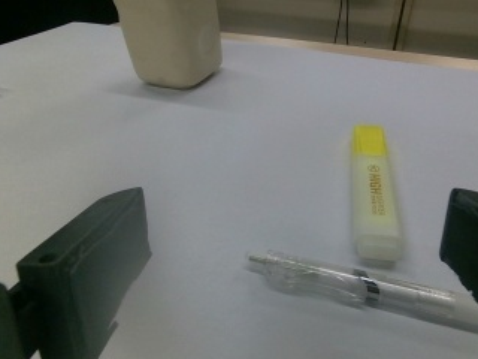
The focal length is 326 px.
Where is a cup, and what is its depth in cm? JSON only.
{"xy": [171, 36], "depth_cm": 30.5}
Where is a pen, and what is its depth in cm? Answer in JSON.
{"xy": [351, 286], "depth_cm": 15.2}
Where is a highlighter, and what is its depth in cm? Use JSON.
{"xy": [377, 197], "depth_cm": 18.3}
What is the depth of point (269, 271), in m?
0.163
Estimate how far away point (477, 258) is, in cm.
7.8
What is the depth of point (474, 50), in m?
1.284
